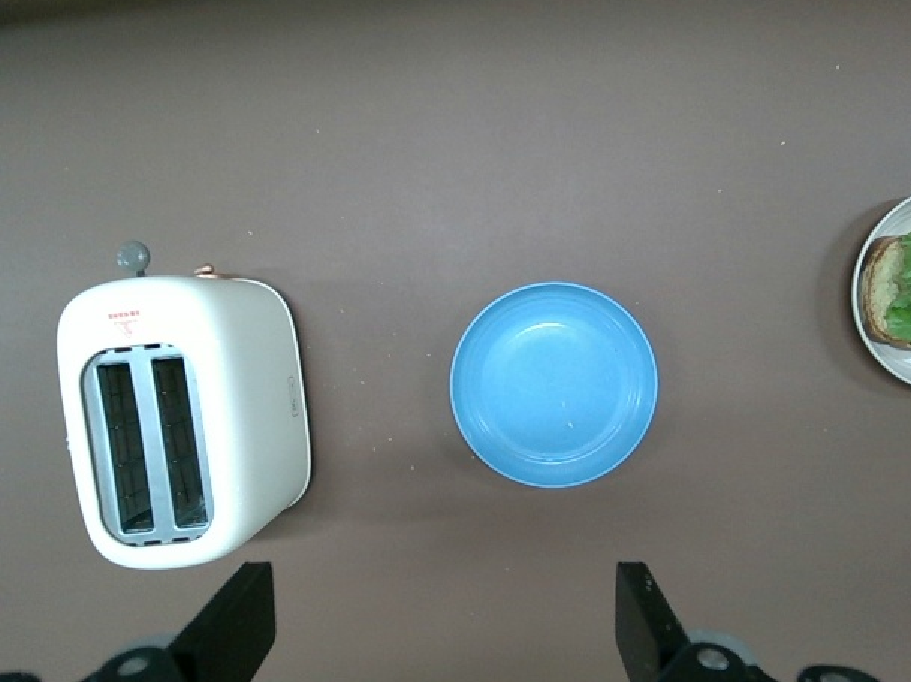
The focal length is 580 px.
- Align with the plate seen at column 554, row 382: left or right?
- Right.
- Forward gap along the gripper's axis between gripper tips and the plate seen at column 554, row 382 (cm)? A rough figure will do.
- Around 41 centimetres.
